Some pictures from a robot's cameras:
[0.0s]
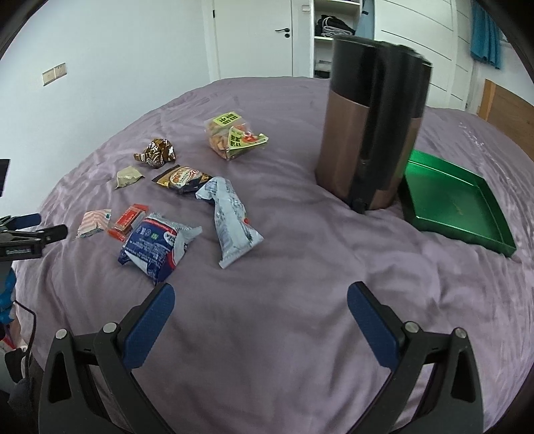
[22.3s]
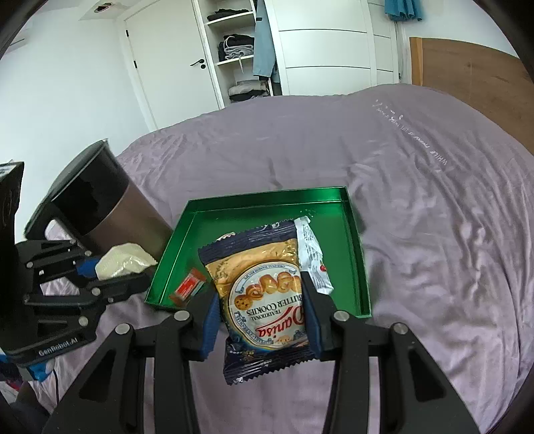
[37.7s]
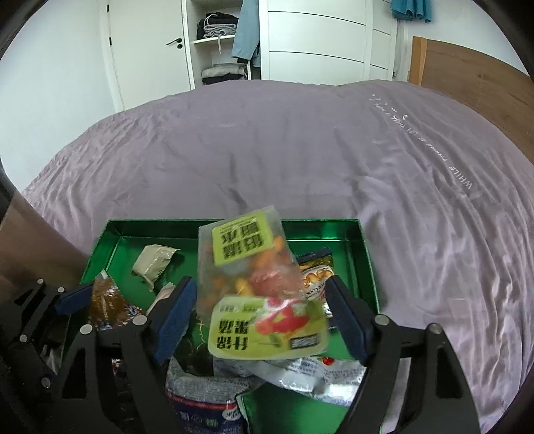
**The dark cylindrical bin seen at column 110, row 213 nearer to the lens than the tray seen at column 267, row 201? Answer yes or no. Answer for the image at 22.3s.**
yes

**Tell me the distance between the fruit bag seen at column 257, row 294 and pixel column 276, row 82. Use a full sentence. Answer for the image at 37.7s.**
Measured in 3D, the distance from the fruit bag seen at column 257, row 294 to pixel column 276, row 82 is 91.6 centimeters.

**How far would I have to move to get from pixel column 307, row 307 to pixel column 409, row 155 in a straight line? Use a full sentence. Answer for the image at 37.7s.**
Taking depth into account, pixel column 307, row 307 and pixel column 409, row 155 are 37.3 centimeters apart.

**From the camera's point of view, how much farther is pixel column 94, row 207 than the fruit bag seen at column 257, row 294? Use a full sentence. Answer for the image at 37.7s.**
The difference in camera distance, pixel column 94, row 207 minus the fruit bag seen at column 257, row 294, is 13.9 centimeters.

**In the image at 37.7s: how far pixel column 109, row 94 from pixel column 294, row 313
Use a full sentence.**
Taking depth into account, pixel column 109, row 94 and pixel column 294, row 313 are 250.1 centimeters apart.

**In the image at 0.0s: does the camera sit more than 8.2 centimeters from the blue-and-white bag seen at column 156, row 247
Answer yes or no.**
yes

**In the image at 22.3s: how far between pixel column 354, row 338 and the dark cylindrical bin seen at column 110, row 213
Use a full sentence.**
The segment joining pixel column 354, row 338 and the dark cylindrical bin seen at column 110, row 213 has a length of 28.9 centimeters.

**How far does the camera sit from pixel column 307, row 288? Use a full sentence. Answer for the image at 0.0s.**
Pixel column 307, row 288 is at a depth of 17.5 centimeters.

